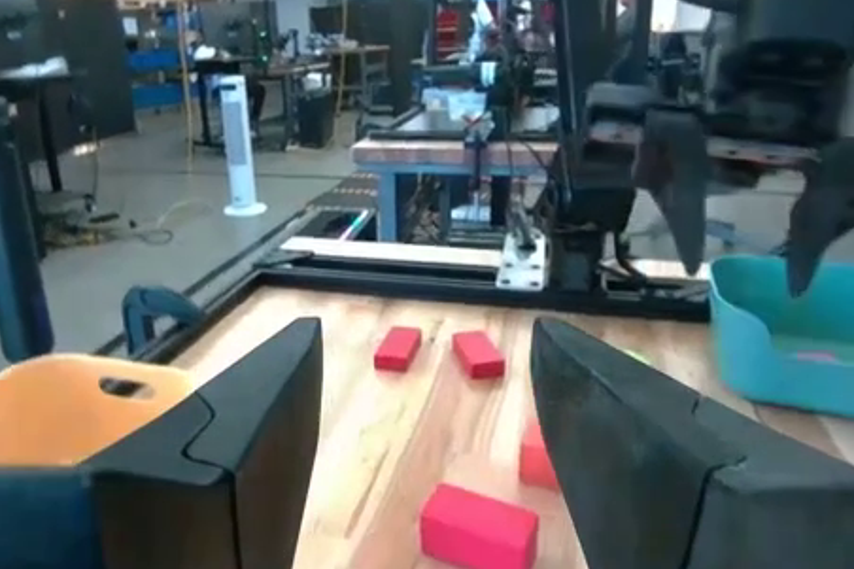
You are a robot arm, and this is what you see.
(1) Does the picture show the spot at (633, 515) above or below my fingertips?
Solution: below
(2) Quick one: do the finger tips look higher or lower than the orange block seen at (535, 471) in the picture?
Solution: higher
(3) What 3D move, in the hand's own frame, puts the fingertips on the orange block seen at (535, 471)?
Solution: right by 9.2 cm, down by 22.3 cm, forward by 22.9 cm
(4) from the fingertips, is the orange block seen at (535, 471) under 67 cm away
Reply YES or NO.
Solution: YES
